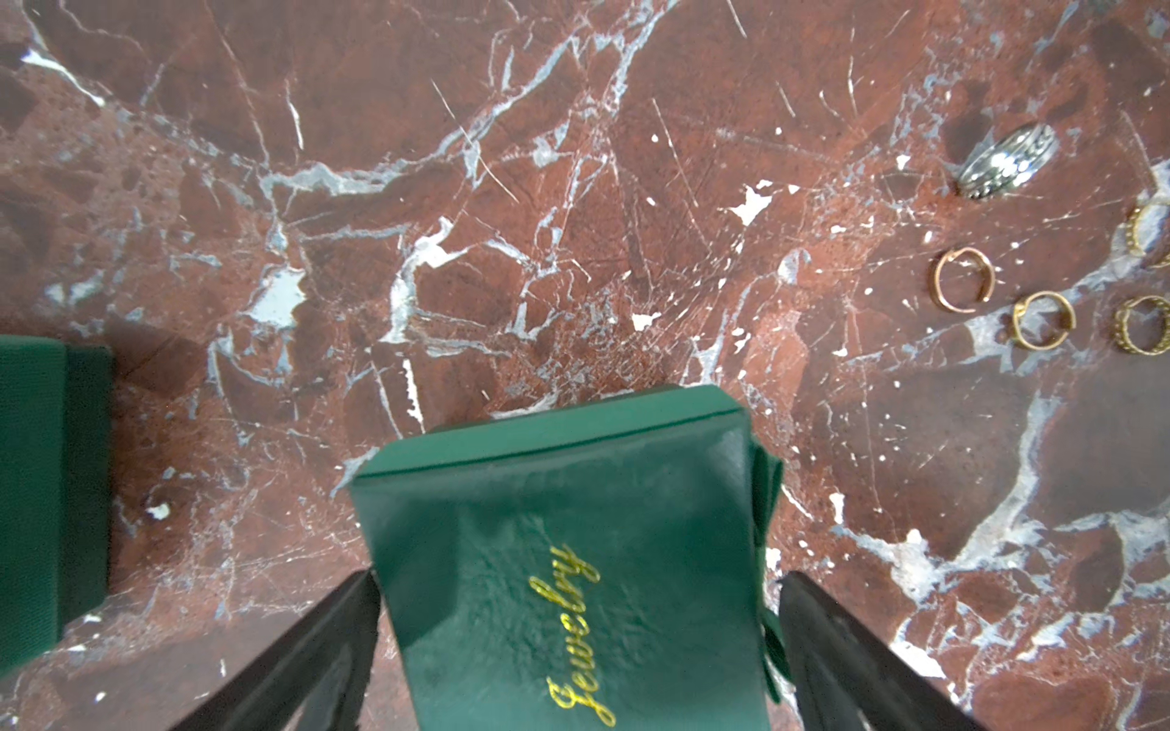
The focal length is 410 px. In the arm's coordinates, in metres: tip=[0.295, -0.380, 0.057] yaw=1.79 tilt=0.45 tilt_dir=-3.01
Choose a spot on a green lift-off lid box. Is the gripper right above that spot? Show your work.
Green lift-off lid box: at (570, 537)
Where the gripper would land: (583, 595)
Offset right in the picture ≈ -0.003 m
Offset up in the picture ≈ 0.017 m
Picture right, in the arm's axes = (cos(yaw), sin(yaw)) = (cos(1.79), sin(1.79)) = (-0.217, 0.976)
Picture up, in the arm's axes = (-sin(yaw), cos(yaw)) = (-0.976, -0.217)
Move = offset right * picture right + offset up * picture up = -0.003 * (-0.217, 0.976) + 0.017 * (-0.976, -0.217) = (-0.016, -0.007) m
Goal = tip + move = (0.295, -0.380) + (-0.016, -0.007) = (0.279, -0.387) m
Length of the move = sqrt((-0.016)^2 + (-0.007)^2) = 0.017 m
Lined up (within 0.02 m)? 0.017 < 0.02, so yes
